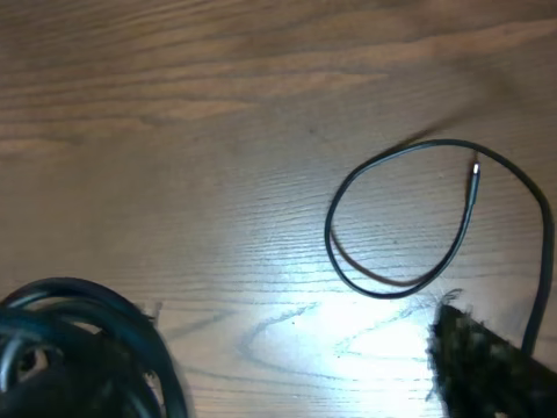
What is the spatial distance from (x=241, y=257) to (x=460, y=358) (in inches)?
10.67

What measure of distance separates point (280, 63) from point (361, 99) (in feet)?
0.227

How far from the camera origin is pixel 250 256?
1.114 ft

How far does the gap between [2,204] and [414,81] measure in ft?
1.350

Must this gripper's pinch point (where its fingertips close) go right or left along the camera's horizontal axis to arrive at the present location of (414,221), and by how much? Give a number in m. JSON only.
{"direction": "right", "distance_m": 0.108}

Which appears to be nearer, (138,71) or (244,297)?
(138,71)

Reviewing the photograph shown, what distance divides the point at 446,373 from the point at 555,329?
0.280 meters

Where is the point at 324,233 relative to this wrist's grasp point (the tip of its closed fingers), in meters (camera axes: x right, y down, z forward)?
(0.038, -0.013, 0.223)

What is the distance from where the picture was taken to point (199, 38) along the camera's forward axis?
0.303m

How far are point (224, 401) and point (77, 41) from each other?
0.369m

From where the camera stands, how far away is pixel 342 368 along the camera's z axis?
346 mm

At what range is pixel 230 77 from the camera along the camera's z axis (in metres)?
0.305

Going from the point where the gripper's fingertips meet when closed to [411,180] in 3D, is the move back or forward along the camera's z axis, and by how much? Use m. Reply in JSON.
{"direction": "forward", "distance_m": 0.197}

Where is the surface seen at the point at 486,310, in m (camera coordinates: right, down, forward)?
(0.170, 0.083, 0.303)

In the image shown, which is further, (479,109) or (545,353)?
(545,353)

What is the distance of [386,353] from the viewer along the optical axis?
33.2 cm

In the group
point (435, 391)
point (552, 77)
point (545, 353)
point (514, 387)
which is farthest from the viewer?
point (435, 391)

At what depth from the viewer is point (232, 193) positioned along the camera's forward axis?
1.078 ft

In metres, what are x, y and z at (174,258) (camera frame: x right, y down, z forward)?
(-0.098, 0.047, 0.358)

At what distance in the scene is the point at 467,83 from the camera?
26.7 centimetres

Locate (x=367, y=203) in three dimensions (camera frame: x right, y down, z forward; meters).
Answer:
(0.072, -0.004, 0.304)

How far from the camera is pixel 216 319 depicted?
1.195ft

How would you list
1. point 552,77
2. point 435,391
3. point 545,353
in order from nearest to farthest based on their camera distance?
point 552,77, point 545,353, point 435,391

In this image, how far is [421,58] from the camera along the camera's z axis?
0.884 ft

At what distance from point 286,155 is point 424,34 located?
0.134 metres

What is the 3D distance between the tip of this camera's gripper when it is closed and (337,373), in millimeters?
285

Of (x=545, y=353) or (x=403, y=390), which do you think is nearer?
(x=545, y=353)
